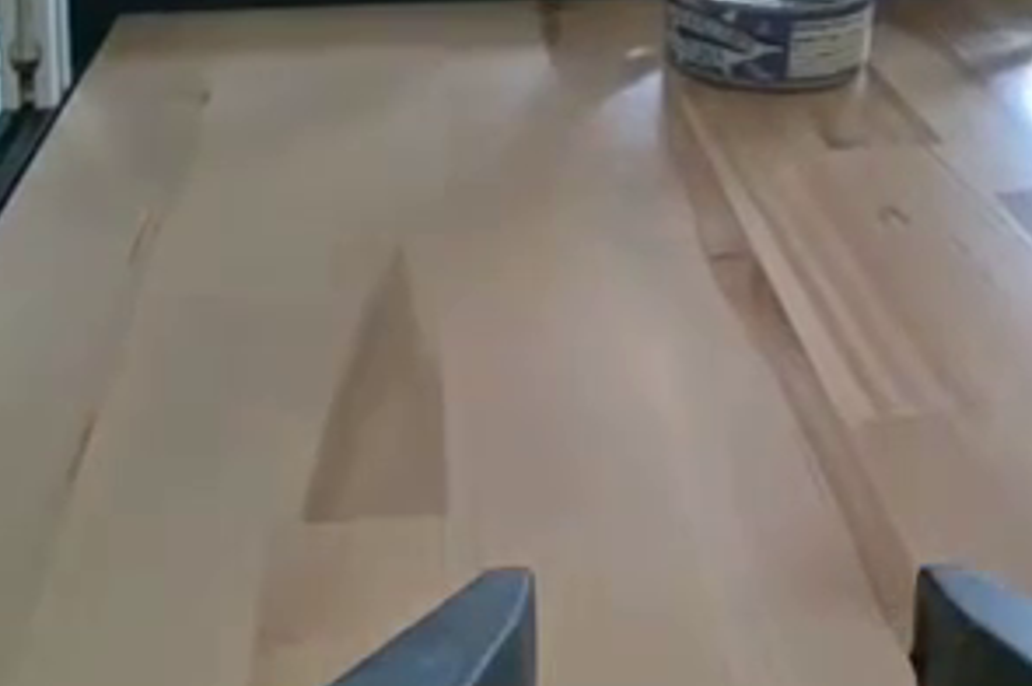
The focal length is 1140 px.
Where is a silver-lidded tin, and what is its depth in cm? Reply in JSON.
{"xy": [771, 1], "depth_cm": 42.9}
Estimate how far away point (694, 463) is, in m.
0.26
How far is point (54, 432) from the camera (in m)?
0.26
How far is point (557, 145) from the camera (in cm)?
39.7
